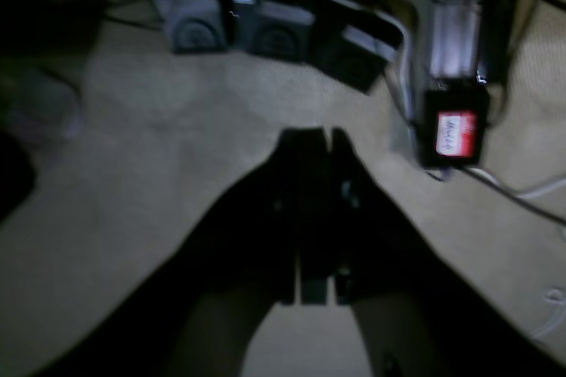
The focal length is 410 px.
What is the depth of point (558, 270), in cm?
89.5
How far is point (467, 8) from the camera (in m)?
0.561
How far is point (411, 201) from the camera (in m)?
0.818
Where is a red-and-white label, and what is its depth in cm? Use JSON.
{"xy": [456, 135], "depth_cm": 65.6}
